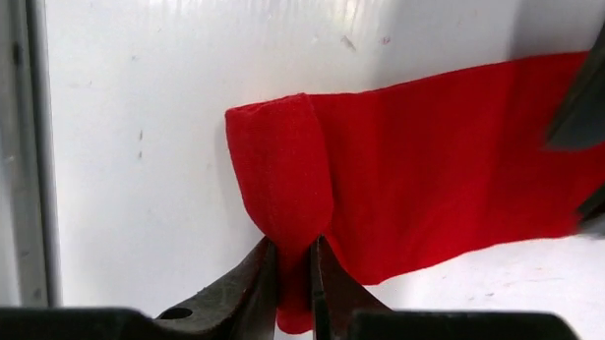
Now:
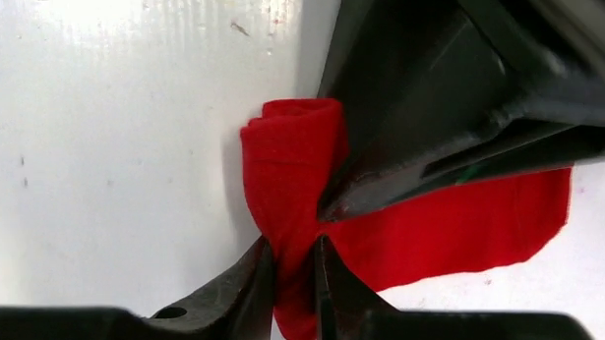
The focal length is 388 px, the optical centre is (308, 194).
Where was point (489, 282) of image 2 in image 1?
hidden
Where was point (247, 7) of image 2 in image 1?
[360, 25]
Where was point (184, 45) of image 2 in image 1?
[297, 53]
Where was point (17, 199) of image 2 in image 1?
[132, 168]
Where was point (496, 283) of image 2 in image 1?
hidden
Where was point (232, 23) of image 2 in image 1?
[344, 38]
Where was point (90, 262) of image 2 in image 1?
[180, 231]
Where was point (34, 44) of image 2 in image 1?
[171, 37]
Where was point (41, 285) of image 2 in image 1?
[137, 244]
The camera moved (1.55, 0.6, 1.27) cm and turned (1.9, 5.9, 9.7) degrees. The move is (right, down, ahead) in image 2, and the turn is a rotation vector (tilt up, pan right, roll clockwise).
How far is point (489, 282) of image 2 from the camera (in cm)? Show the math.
Match in image 1: hidden, so can't triangulate
Estimated depth: about 20.1 cm
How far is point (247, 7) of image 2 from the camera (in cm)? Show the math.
Match in image 1: (360, 25)
Lens distortion: small
Corrected for the turn = (360, 25) rotated by (-1.9, -5.9, -9.7) degrees = (292, 38)
Parallax in x = 292 - 247 = 45 px
Pixels from centre = 292 - 308 = -16 px
Depth = (focal length * move right - pixels from centre * move ahead) / parallax = (388 * 1.55 - (-16) * 1.27) / 45 = (601.4 - (-20.32)) / 45 = 621.72 / 45 = 13.8 cm
